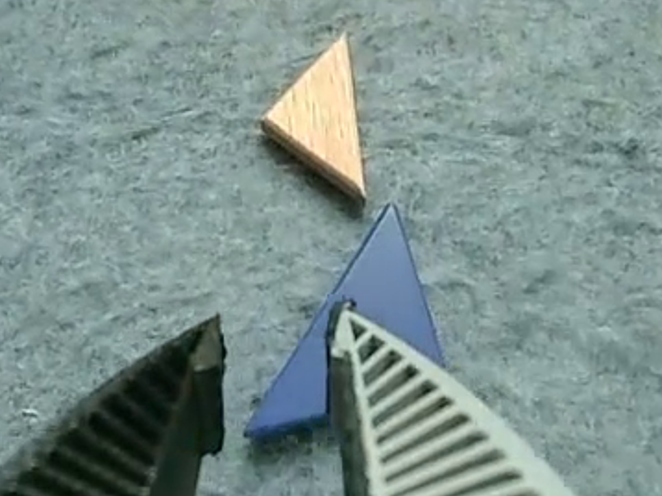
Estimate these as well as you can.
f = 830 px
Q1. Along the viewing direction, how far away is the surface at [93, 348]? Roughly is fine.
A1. Depth: 20 cm.

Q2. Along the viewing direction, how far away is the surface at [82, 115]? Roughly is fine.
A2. Depth: 22 cm.

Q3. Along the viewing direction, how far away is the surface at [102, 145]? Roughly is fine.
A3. Depth: 22 cm.

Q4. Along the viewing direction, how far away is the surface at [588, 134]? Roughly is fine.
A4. Depth: 22 cm.

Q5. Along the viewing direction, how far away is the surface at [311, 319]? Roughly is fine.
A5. Depth: 20 cm.

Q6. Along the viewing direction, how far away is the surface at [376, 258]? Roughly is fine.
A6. Depth: 20 cm.

